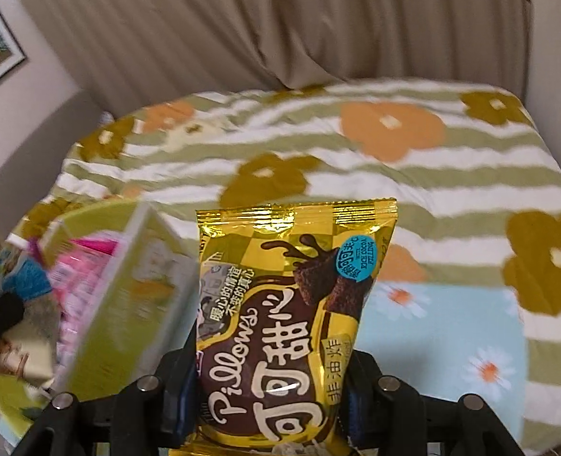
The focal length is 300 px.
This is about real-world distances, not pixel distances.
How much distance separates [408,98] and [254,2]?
2.019 feet

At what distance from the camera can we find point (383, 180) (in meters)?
0.59

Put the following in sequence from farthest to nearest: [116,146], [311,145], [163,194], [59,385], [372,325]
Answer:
[116,146] > [163,194] > [311,145] > [372,325] > [59,385]

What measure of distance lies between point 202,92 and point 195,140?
16.25 inches

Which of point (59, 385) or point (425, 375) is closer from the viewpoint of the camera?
point (59, 385)

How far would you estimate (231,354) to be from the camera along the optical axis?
3.04 inches

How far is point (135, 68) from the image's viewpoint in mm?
1116

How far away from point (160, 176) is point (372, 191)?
0.67 m

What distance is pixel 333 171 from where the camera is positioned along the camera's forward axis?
0.65 m

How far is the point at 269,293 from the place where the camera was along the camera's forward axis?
8.4cm

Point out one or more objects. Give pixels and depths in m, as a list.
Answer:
- yellow-green box (135, 295): 0.250 m
- light blue daisy cloth (433, 357): 0.214 m

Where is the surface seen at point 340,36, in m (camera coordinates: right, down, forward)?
(0.221, -0.688, 0.876)

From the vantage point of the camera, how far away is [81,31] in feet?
3.07

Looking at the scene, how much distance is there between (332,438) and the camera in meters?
0.07

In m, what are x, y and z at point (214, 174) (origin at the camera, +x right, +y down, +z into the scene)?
(-0.182, -0.151, 0.805)

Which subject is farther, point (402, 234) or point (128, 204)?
point (402, 234)

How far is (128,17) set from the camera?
0.90m

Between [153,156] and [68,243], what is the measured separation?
659 millimetres
